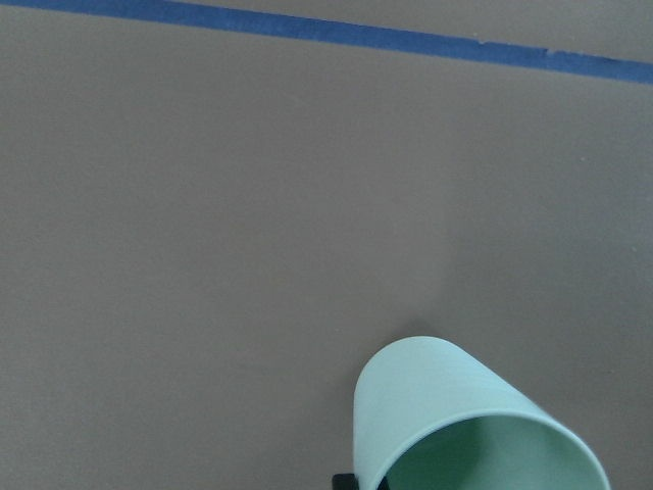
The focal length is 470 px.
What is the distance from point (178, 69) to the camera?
0.208m

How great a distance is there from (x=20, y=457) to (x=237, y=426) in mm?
98

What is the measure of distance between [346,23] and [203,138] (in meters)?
0.082

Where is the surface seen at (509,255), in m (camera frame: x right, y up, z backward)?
(0.086, -0.004, -0.223)

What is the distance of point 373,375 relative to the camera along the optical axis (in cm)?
20.0

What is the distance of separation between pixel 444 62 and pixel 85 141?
0.164 m

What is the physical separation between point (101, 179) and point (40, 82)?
0.049 m

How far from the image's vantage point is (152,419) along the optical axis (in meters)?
0.216

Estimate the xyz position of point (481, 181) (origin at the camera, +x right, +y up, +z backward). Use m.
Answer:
(0.072, 0.031, -0.221)

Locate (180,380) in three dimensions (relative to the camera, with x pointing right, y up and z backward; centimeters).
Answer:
(-6.7, -6.1, -21.5)

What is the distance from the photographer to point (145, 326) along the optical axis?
0.213 metres

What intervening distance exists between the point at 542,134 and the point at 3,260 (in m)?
0.250

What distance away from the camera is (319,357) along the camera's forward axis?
220mm

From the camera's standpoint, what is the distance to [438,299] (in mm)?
222

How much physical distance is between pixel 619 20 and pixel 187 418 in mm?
273

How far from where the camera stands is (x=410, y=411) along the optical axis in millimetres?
153

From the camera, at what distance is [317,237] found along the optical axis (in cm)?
21.7

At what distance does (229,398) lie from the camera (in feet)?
0.714
